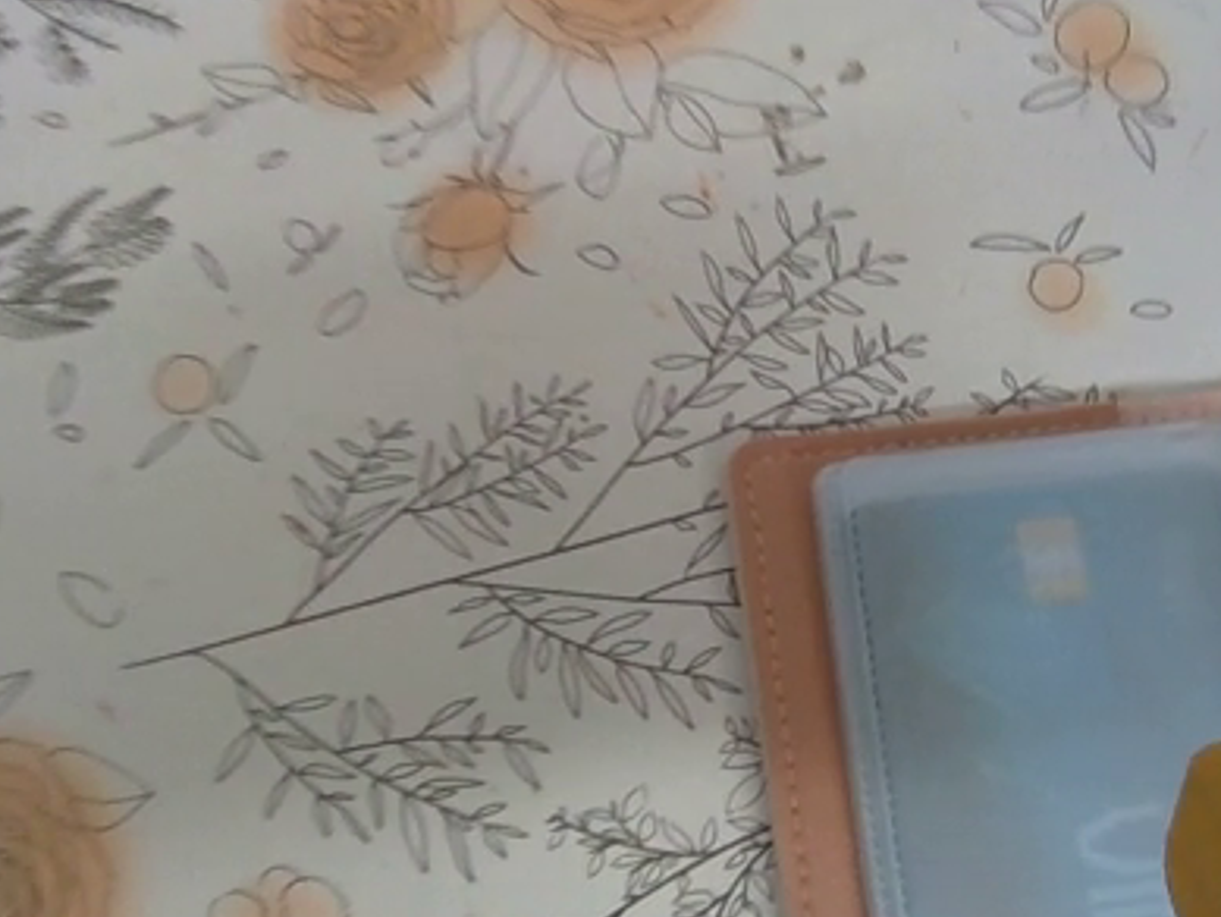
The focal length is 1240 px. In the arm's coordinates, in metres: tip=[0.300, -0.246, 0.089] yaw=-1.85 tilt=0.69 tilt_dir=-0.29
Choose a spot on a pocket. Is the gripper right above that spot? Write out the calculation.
Pocket: pixel (1062, 670)
Going straight down, the gripper lands at: (572, 746)
Offset right in the image ≈ 0.067 m
Offset up in the image ≈ 0.009 m
Image right, in the arm's axes = (cos(yaw), sin(yaw)) = (cos(-1.85), sin(-1.85)) = (-0.276, -0.961)
Image up, in the arm's axes = (-sin(yaw), cos(yaw)) = (0.961, -0.276)
Move = offset right · image right + offset up · image up = 0.067 · (-0.276, -0.961) + 0.009 · (0.961, -0.276) = (-0.010, -0.067) m
Target = tip + move = (0.300, -0.246) + (-0.010, -0.067) = (0.290, -0.313) m
Length of the move = √((-0.010)² + (-0.067)²) = 0.068 m
Lined up (within 0.02 m)? 0.068 ≥ 0.02, so no
